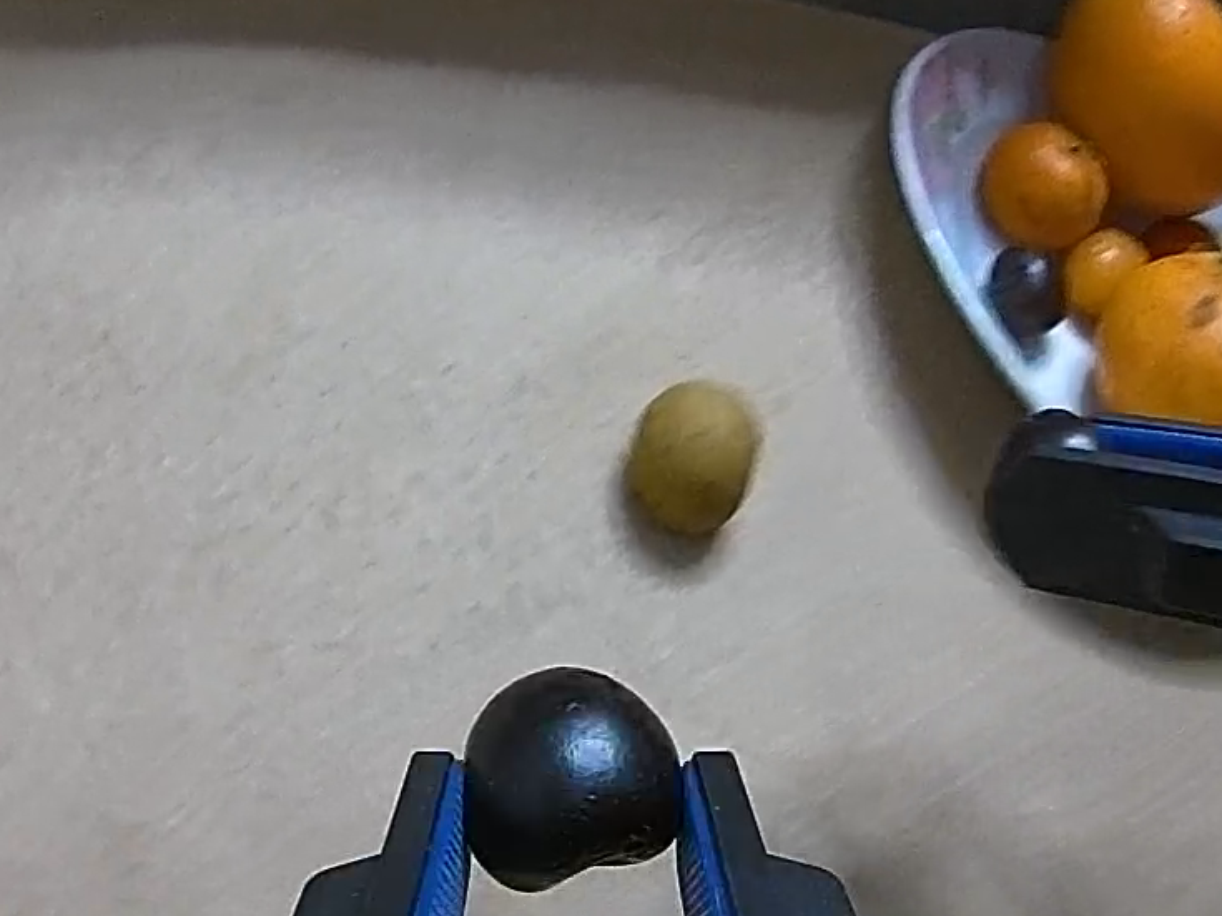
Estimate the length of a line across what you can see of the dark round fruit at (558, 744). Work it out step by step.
Actual span ≈ 2.4 cm
Edges: (538, 671), (592, 868)
Apparent span = √((592 − 538)² + (868 − 671)²) = 204 px
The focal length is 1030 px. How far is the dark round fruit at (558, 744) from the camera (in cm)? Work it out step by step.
Distance from the camera = focal length × actual span ÷ apparent span = 1030 × 2.4 ÷ 204 = 12.1 cm
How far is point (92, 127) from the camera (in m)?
0.202
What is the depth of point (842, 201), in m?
0.253
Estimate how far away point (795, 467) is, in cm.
21.8
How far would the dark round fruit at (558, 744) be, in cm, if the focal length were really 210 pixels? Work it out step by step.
Distance from the camera = focal length × actual span ÷ apparent span = 210 × 2.4 ÷ 204 = 2.5 cm
